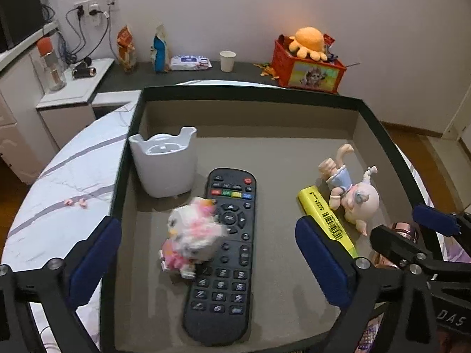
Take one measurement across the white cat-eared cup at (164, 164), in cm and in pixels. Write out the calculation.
Physical span ≈ 5.1 cm
Endpoints: (135, 169), (197, 159)
Apparent span = √((197 − 135)² + (169 − 159)²) = 63 px
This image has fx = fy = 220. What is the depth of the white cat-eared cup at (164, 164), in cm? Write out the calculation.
Distance = focal length × physical span / apparent span = 220 × 5.1 / 63 = 17.8 cm
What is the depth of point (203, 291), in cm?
12.7
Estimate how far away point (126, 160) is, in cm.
15.8
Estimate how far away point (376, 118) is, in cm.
20.5
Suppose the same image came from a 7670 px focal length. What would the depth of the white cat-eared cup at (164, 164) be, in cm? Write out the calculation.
Distance = focal length × physical span / apparent span = 7670 × 5.1 / 63 = 620.9 cm
